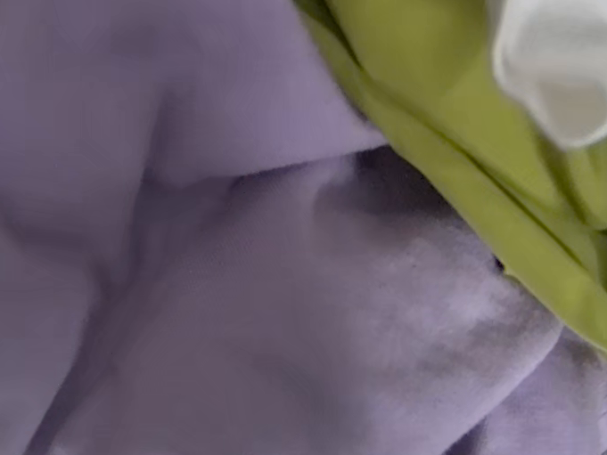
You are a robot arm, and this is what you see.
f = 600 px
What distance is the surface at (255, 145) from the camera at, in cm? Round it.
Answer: 12 centimeters
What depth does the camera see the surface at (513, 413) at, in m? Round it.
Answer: 0.14 meters
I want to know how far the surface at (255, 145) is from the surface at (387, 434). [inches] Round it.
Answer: 2 inches
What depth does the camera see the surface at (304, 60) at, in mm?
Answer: 117 millimeters
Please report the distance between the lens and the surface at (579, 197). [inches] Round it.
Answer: 5 inches
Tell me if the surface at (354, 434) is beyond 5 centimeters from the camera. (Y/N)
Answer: Y
